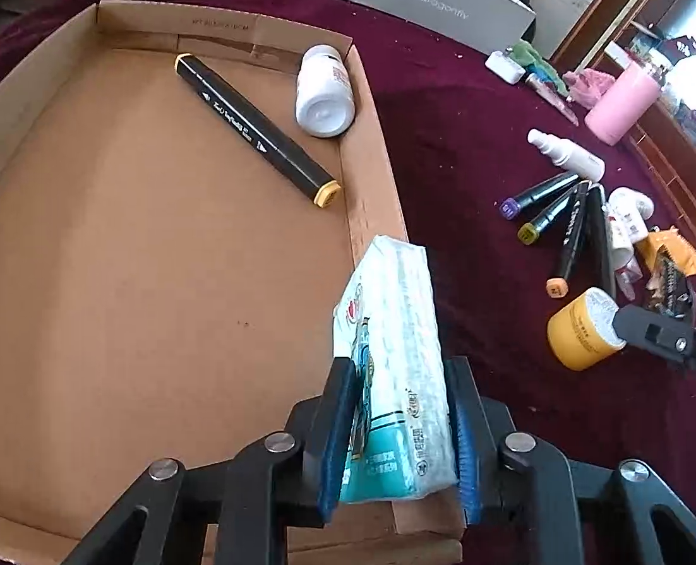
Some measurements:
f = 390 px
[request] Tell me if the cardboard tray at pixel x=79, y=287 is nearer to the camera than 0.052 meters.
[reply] No.
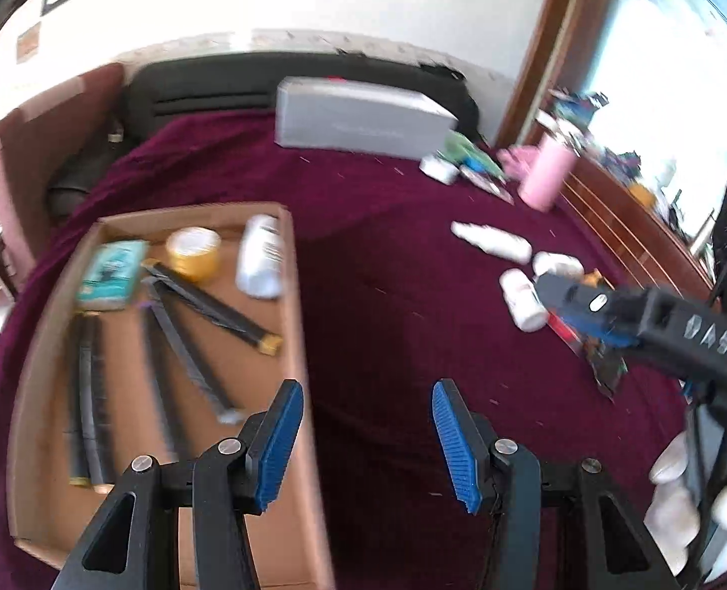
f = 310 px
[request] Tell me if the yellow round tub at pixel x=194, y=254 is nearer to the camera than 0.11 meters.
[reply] No.
